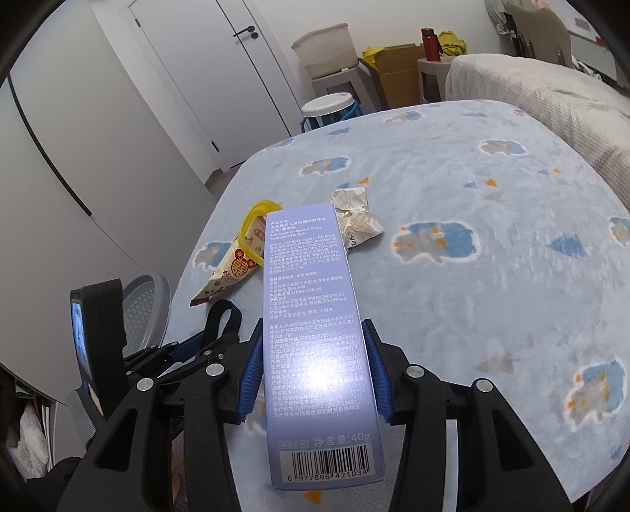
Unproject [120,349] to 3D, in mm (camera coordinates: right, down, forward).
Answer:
(-113, 49, 99)

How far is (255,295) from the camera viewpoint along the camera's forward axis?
0.26 metres

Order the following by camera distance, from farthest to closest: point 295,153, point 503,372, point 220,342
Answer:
point 295,153, point 220,342, point 503,372

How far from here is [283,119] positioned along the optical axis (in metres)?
1.60

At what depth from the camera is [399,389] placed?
0.236 feet

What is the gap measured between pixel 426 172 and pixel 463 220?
0.329ft

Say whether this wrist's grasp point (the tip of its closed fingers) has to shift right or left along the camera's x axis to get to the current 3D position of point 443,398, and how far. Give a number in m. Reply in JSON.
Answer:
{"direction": "right", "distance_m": 0.040}

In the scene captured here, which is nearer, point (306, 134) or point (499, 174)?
point (499, 174)

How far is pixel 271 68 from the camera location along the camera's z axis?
1263 millimetres

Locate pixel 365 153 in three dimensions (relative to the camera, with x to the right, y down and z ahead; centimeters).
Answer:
(8.3, -17.9, 36.1)

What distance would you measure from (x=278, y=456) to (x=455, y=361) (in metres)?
0.14

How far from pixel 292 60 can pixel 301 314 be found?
1802mm

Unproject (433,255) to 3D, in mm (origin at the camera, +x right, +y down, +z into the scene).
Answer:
(109, -7, 205)

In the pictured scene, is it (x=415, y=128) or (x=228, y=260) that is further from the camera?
(x=415, y=128)

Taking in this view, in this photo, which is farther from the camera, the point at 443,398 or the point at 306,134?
the point at 306,134

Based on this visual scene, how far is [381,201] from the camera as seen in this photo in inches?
10.84

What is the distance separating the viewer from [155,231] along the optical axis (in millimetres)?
723

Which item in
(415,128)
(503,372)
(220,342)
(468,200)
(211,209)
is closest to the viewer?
(503,372)

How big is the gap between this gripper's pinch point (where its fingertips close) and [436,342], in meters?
0.10

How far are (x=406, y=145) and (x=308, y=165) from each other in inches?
6.84

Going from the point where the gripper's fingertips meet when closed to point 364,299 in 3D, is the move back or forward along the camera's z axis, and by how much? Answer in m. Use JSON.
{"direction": "forward", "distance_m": 0.077}

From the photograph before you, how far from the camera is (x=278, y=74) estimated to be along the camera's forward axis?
1300 mm

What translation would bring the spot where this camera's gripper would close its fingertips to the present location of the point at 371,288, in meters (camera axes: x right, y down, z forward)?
(0.048, -0.015, 0.081)

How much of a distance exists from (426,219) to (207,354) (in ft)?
0.81

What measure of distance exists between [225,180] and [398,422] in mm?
2084

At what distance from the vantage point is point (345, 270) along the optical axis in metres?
0.12

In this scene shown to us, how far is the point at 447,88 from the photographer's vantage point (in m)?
0.69
